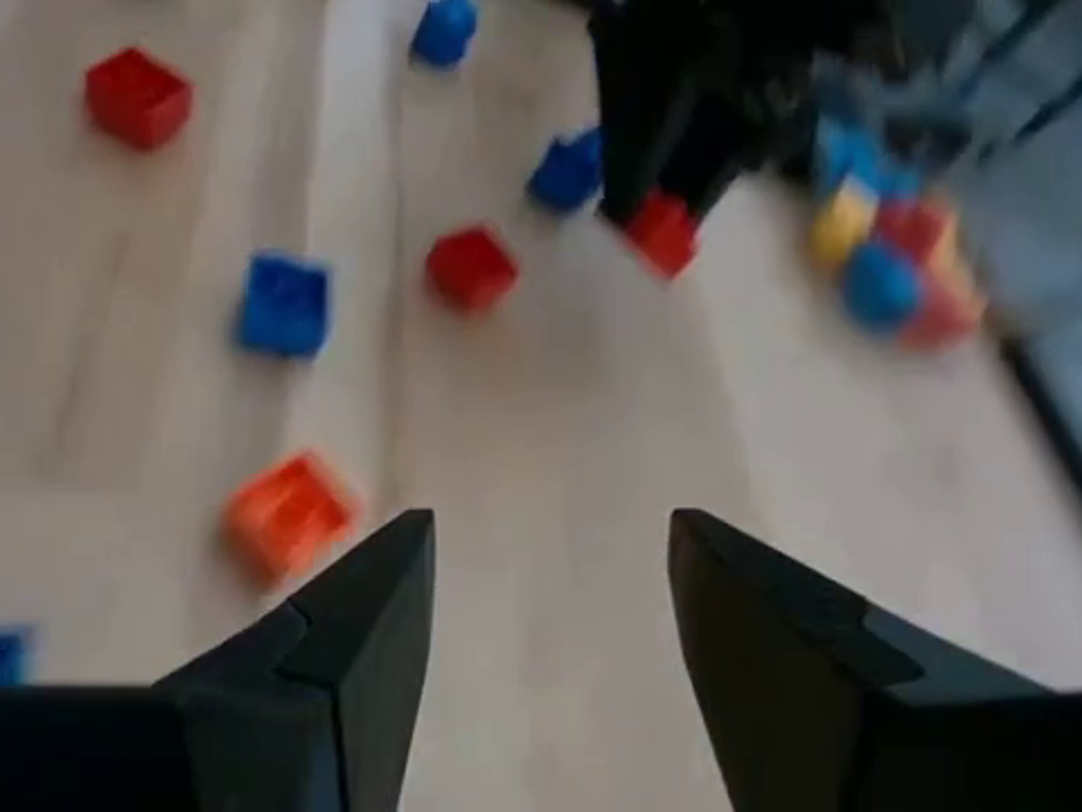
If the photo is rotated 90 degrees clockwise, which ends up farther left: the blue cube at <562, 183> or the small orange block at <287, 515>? the small orange block
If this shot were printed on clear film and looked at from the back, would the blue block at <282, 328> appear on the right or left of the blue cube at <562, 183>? right
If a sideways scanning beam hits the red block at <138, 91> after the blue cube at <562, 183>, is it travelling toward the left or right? left
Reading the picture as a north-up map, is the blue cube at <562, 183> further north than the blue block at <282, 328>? yes
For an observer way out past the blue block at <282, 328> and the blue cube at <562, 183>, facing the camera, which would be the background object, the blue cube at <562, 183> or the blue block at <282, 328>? the blue block
